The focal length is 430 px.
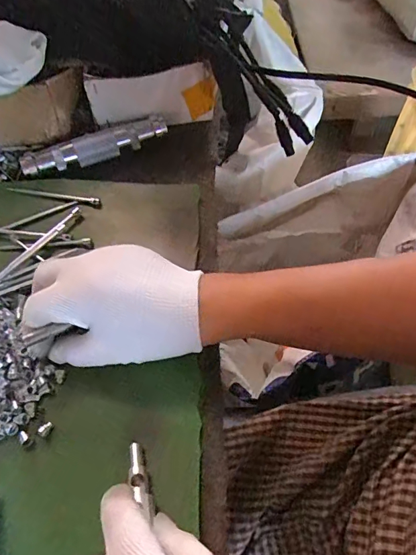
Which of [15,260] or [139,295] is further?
[15,260]

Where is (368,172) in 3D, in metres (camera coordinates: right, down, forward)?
(0.213, -0.139, 0.565)

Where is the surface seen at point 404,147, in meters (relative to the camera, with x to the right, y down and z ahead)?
(0.321, -0.212, 0.696)

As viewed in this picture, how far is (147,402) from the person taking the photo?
0.29 m

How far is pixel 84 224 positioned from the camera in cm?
37.6

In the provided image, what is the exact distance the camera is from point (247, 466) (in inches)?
15.01

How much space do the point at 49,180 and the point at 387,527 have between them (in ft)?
1.31

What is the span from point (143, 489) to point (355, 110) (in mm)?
1075

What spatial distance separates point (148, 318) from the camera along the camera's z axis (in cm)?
26.9

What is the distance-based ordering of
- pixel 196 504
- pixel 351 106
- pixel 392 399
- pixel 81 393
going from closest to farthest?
1. pixel 196 504
2. pixel 81 393
3. pixel 392 399
4. pixel 351 106

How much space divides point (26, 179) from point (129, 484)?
0.28 metres

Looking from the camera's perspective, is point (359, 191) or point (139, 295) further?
point (359, 191)

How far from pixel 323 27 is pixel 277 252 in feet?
3.07

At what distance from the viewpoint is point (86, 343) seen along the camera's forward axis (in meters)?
0.28

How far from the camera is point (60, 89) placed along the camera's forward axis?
38.8 centimetres

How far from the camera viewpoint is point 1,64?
0.35 metres

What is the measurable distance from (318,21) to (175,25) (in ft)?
3.38

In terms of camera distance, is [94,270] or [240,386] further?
[240,386]

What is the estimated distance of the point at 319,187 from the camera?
0.57 metres

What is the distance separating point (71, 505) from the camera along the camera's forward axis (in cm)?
26.8

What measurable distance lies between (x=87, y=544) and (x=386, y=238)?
1.631ft

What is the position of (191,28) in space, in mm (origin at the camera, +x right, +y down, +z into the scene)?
(-14, -217, 373)

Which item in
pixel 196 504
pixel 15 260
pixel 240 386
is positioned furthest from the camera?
pixel 240 386
